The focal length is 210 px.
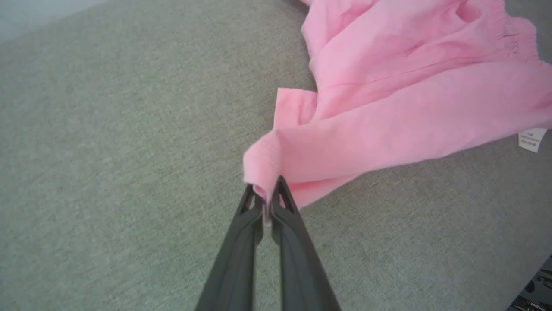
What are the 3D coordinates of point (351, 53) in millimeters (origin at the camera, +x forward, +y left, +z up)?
(155, -56, 71)

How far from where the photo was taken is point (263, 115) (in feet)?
0.563

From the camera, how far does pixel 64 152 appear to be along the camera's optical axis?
153mm

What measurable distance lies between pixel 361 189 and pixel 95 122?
8.38 inches

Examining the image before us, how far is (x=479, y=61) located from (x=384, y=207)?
142 mm

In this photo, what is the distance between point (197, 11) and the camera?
0.716ft

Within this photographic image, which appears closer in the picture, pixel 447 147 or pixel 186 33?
pixel 447 147

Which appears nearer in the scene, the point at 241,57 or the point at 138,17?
the point at 241,57

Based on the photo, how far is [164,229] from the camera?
140mm

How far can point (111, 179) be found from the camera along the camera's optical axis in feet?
0.483

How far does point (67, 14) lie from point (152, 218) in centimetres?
25.7

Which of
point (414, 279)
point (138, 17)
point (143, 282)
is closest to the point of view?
point (143, 282)

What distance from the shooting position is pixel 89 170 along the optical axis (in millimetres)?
149

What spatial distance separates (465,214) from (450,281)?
0.179ft

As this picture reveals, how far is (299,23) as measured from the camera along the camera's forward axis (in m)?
0.214

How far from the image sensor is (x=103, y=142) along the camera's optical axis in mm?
157

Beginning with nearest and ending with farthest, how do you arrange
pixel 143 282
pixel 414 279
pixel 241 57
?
1. pixel 143 282
2. pixel 414 279
3. pixel 241 57

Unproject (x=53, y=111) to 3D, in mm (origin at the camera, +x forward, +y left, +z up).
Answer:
(166, 181, 32)

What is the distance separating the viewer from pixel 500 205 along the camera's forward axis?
175mm

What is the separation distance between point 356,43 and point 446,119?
0.272 feet

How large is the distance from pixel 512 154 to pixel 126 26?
395 millimetres

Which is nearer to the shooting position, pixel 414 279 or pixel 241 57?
pixel 414 279

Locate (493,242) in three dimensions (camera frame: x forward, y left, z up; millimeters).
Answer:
(167, -181, -77)
